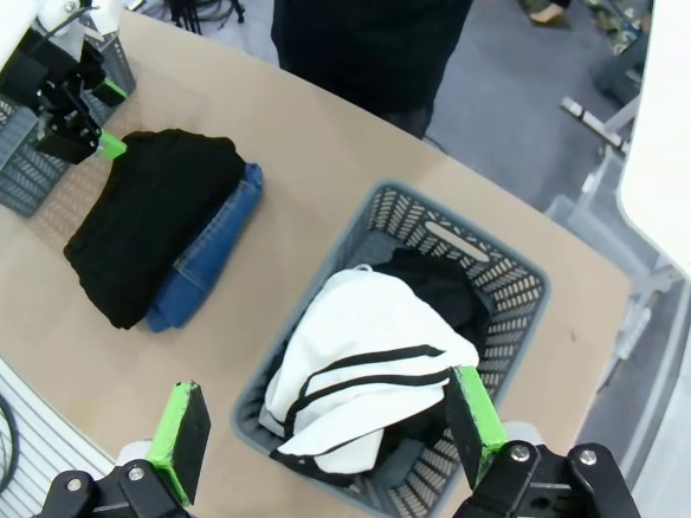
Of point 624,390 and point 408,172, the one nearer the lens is point 408,172.
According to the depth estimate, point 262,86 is 61 cm from the camera.
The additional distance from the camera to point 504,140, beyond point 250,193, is 115 cm.
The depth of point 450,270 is 49 cm.
